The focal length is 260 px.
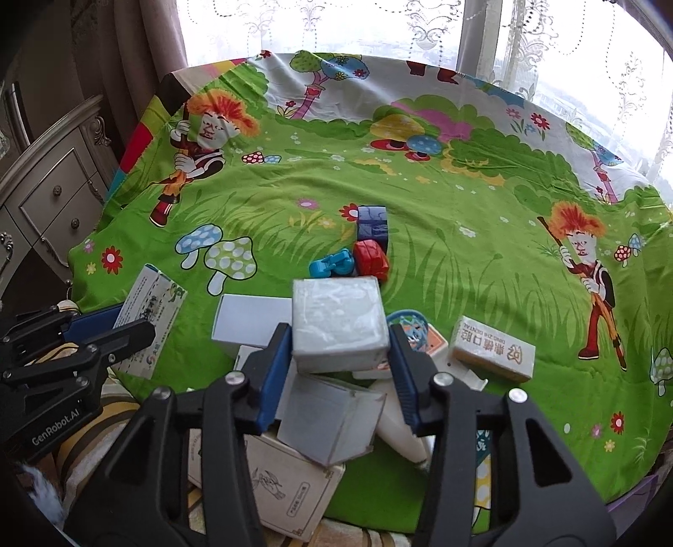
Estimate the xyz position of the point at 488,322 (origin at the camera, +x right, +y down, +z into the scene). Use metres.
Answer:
(0.132, 0.055, 0.199)

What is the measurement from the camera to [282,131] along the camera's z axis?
0.389m

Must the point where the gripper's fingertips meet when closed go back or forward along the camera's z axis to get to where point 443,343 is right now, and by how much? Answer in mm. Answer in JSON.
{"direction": "forward", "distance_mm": 29}

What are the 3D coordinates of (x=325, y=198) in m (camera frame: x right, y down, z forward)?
(-0.018, -0.075, 0.300)

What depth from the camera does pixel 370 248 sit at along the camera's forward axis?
0.682 ft

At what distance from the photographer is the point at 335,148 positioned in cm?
37.8

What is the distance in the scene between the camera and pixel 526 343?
0.169m

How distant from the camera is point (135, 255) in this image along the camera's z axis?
0.223m

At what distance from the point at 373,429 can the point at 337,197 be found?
248 millimetres

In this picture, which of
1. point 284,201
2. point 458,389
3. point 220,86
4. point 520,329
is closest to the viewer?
point 458,389

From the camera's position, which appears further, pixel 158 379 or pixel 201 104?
pixel 201 104

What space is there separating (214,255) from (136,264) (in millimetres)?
99

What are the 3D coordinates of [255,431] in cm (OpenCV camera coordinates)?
(-2.6, 5.2, 6.3)

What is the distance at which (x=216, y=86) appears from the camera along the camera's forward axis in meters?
0.322

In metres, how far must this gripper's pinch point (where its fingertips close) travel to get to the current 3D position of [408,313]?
0.040

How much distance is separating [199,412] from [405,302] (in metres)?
0.182

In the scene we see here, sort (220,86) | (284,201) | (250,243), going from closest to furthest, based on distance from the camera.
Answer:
(250,243) < (284,201) < (220,86)

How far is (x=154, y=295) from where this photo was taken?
5.19 inches

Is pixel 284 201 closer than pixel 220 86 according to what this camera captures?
Yes

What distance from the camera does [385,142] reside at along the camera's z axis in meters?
0.385

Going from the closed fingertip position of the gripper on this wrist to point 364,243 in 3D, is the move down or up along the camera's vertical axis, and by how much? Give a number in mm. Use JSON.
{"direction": "up", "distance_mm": 51}

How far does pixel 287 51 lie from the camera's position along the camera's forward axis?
0.447 meters

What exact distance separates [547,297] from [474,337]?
12.8cm

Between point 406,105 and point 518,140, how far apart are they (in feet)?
0.703

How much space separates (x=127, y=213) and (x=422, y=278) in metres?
0.349

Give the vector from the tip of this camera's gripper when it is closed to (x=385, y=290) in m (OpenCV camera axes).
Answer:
(0.037, -0.011, 0.093)

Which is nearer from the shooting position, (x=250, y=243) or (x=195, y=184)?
(x=250, y=243)
